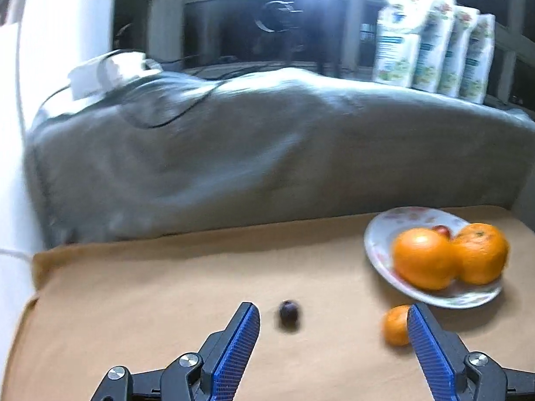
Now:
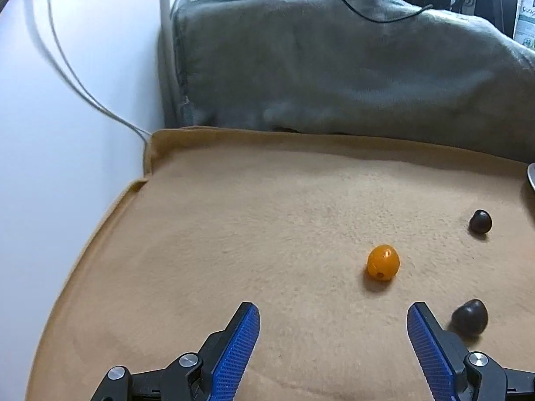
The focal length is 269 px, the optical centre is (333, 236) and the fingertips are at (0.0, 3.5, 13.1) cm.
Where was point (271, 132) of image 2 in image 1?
[116, 243]
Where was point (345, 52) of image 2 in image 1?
[148, 158]
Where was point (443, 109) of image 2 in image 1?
[251, 191]
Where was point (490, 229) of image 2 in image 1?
[299, 319]
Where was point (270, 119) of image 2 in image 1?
[114, 230]
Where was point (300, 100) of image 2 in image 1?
[129, 210]
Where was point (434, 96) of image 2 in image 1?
[238, 180]
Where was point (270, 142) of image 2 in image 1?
[116, 253]
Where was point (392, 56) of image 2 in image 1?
[189, 151]
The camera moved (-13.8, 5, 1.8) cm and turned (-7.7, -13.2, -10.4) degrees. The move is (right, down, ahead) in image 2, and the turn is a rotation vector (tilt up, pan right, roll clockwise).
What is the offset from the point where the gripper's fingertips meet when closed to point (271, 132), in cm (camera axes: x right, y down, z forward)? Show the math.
In image 1: (116, 243)
Lens distortion: too large to triangulate
Estimated depth: about 30.6 cm
Right of the camera: about -7.6 cm
Down from the camera: about -12.8 cm
From the fingertips = (right, down, depth) - fingertips = (-7.6, -12.8, 30.6) - (0.0, 3.5, 13.1) = (-7.6, -16.3, 17.5) cm
Between the fingers? no
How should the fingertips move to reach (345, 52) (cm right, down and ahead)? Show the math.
In image 1: (148, 158)
Lens distortion: too large to triangulate
Estimated depth: about 24.0 cm
Right of the camera: about 1.3 cm
Down from the camera: about -19.9 cm
From the fingertips = (right, down, depth) - fingertips = (1.3, -19.9, 24.0) - (0.0, 3.5, 13.1) = (1.3, -23.4, 10.9) cm
Between the fingers? no
